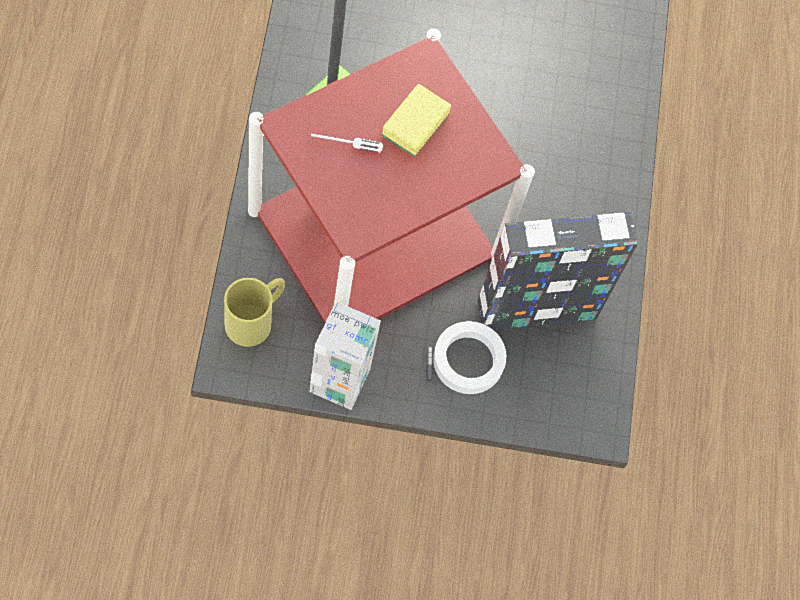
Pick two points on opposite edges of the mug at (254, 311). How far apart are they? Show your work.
True size ≈ 10.4 cm
Endpoints: (254, 279), (254, 345)
Apparent size = 345 - 279 = 66 px
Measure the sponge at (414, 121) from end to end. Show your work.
True size ≈ 9.2 cm
Endpoints: (396, 145), (435, 96)
Apparent size = √((435 - 396)² + (145 - 96)²) = 63 px
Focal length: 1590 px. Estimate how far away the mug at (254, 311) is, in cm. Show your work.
Distance = focal length × true size / apparent size = 1590 × 10.4 / 66 = 250.5 cm
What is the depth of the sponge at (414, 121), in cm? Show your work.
Distance = focal length × true size / apparent size = 1590 × 9.2 / 63 = 232.2 cm
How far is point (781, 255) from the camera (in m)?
3.566
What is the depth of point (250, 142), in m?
2.290
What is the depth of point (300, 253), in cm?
247.4
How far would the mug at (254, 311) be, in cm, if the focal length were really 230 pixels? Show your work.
Distance = focal length × true size / apparent size = 230 × 10.4 / 66 = 36.2 cm
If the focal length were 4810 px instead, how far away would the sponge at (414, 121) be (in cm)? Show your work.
Distance = focal length × true size / apparent size = 4810 × 9.2 / 63 = 702.4 cm
